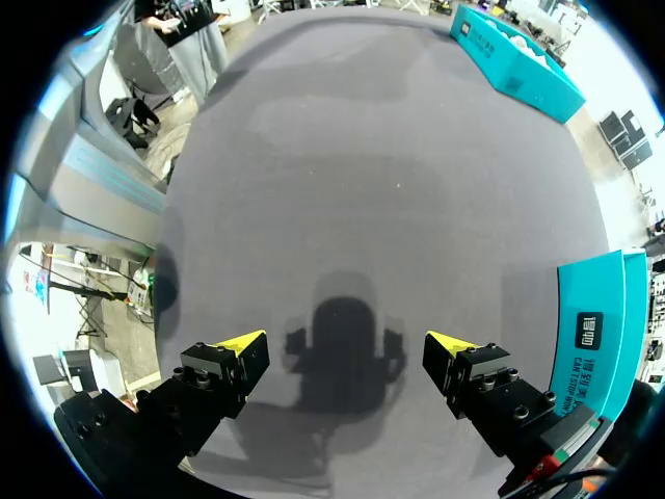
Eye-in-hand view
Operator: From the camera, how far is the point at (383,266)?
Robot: 23.9 centimetres
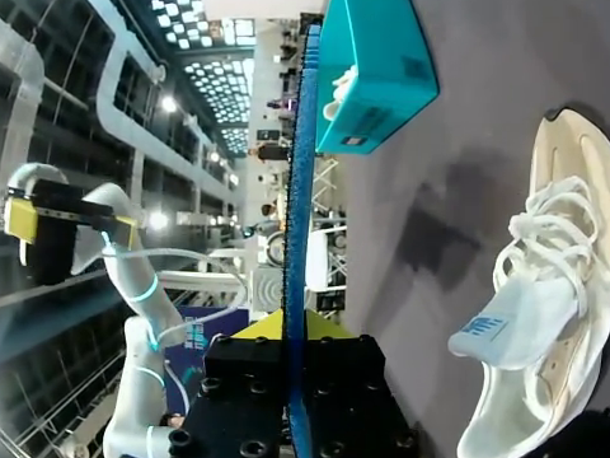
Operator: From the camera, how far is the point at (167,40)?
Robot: 517.7 centimetres
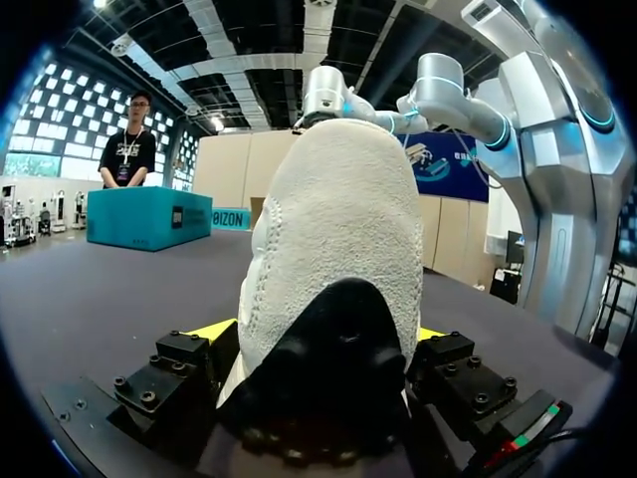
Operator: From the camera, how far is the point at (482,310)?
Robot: 21.0 centimetres
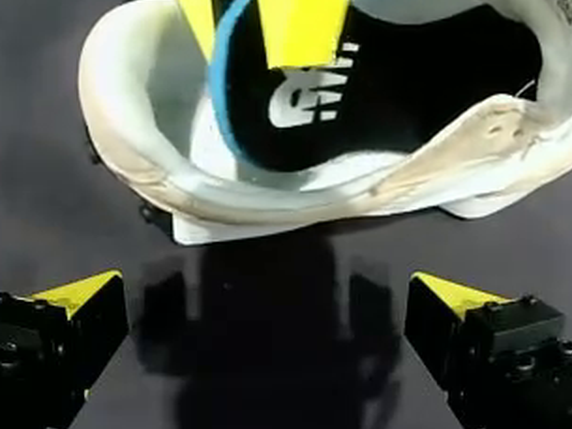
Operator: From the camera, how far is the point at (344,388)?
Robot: 20.0 centimetres
